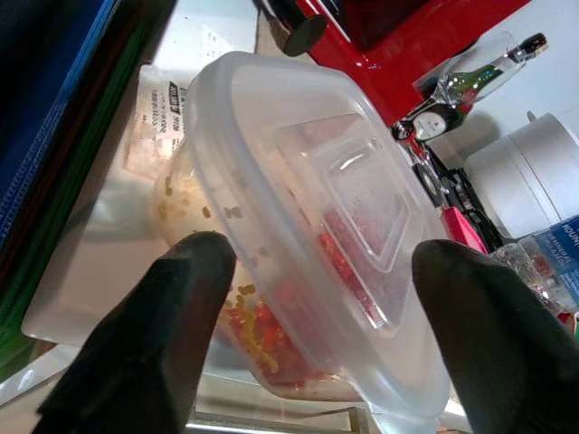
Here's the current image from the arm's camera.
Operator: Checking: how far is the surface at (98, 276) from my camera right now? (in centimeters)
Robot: 13.2 centimetres.
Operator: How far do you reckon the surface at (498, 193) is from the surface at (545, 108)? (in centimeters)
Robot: 22.6 centimetres.
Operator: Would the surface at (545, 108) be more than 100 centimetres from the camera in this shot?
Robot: No.
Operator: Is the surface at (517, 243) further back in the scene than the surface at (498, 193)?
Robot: No.
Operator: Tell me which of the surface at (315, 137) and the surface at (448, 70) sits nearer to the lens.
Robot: The surface at (315, 137).
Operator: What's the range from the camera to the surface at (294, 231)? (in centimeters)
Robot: 9.3 centimetres.
